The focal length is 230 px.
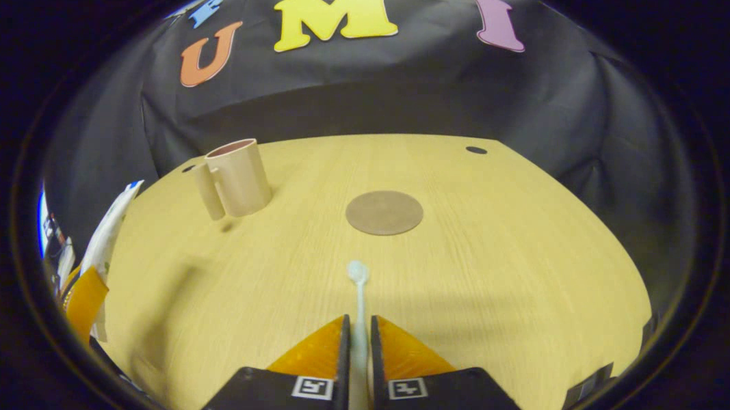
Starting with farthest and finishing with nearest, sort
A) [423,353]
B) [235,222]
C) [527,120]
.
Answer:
1. [527,120]
2. [235,222]
3. [423,353]

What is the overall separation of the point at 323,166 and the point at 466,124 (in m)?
0.443

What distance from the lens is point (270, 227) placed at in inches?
10.19

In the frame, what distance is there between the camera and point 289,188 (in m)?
0.354

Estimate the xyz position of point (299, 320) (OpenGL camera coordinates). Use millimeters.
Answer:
(-53, -102, -144)

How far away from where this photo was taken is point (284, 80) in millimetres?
517

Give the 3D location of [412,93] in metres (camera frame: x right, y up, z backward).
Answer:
(0.130, 0.353, -0.525)

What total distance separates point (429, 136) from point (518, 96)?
0.330 m

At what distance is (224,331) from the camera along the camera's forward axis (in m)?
0.128

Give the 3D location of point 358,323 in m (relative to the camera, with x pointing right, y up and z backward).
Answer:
(-0.005, -0.096, -0.136)

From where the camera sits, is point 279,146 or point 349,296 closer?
point 349,296

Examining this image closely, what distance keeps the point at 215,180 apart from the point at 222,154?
2.93 inches

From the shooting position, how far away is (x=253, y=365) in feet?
0.341

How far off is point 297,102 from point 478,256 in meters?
0.630

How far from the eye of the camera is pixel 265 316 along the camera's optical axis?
0.481 ft

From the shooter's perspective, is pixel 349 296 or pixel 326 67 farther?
pixel 326 67

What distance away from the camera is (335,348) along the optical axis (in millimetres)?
91

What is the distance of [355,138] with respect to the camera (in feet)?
1.956

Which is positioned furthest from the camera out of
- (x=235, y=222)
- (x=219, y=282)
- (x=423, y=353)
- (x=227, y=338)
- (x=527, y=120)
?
(x=527, y=120)

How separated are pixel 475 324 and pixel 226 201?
334mm

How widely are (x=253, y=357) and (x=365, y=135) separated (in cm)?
62.9

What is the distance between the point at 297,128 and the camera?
2.030 feet
